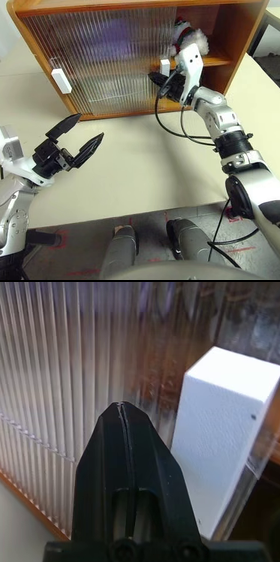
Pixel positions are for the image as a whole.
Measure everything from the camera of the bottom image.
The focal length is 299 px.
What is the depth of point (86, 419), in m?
0.137
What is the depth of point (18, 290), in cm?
12.8
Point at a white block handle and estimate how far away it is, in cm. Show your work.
Position in the image: (224, 433)
Endpoints: (176, 423), (249, 454)
Span in pixels = sqrt((249 - 176)**2 + (454 - 423)**2) = 79 px
Physical span ~ 2.2 cm
Depth = focal length * physical span / span in pixels = 299 * 2.2 / 79 = 8.3 cm
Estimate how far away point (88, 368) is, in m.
0.122
